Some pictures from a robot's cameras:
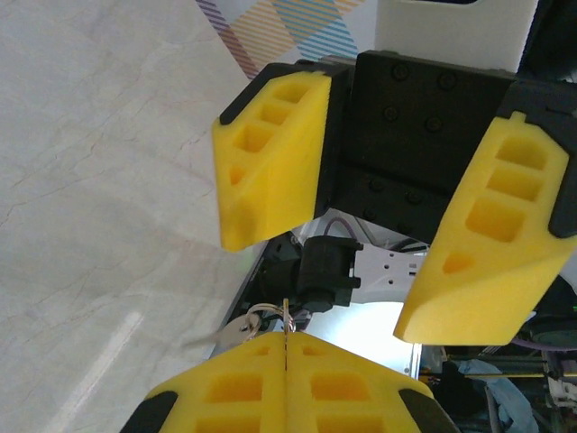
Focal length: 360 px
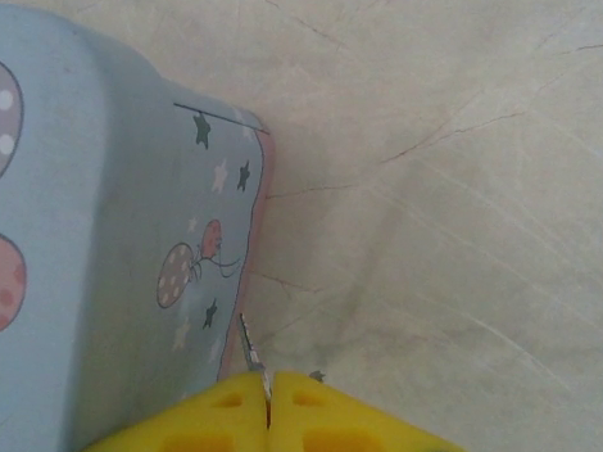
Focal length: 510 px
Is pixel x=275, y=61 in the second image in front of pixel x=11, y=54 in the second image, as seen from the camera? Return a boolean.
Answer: false
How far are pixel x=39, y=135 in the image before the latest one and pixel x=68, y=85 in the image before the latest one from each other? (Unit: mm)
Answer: ~68 mm
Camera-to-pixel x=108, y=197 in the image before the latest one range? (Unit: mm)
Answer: ~369 mm
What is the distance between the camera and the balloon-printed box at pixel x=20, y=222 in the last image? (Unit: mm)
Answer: ~58 mm
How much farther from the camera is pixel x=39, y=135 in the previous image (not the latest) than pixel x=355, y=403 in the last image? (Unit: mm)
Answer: 249 mm
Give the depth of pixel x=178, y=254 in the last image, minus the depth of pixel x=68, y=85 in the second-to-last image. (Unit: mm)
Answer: -278 mm
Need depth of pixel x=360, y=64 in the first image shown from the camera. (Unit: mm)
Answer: ~130 mm
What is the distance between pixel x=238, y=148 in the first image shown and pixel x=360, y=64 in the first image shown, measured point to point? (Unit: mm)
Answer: ~59 mm
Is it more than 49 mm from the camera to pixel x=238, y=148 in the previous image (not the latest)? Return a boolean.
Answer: true
